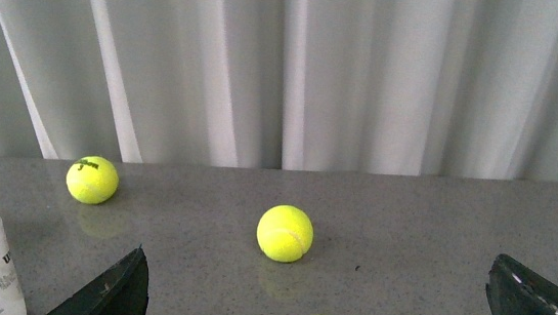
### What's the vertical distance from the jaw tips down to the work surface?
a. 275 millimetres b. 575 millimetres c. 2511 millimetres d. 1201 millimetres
a

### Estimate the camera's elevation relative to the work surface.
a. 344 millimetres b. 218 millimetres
a

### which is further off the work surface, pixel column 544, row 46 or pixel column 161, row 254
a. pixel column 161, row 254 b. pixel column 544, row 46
b

